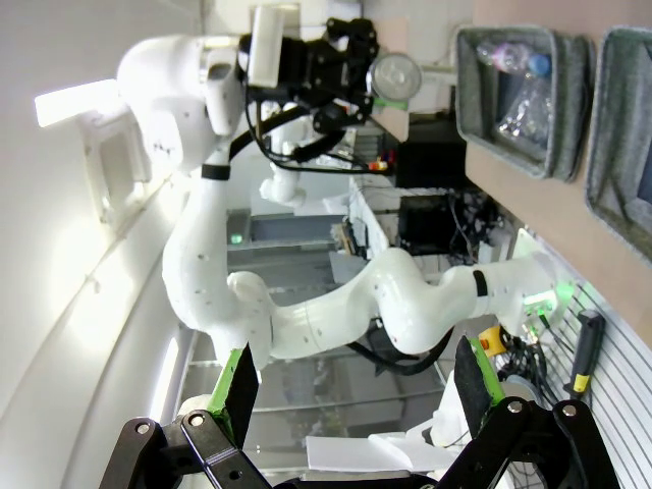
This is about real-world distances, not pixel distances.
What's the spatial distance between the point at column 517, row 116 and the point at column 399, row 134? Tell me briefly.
Around 1.162 meters, point to point.
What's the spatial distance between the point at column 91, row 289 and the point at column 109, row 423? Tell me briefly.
Around 0.886 meters, point to point.
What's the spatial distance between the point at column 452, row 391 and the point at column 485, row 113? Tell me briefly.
Around 0.794 meters, point to point.
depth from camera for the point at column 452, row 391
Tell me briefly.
Estimated at 1.029 meters.
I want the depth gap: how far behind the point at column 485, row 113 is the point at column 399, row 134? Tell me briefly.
1.004 meters behind.
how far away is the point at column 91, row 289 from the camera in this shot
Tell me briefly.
1.995 meters.
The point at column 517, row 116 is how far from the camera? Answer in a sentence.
The camera is 0.541 meters from the point at column 517, row 116.
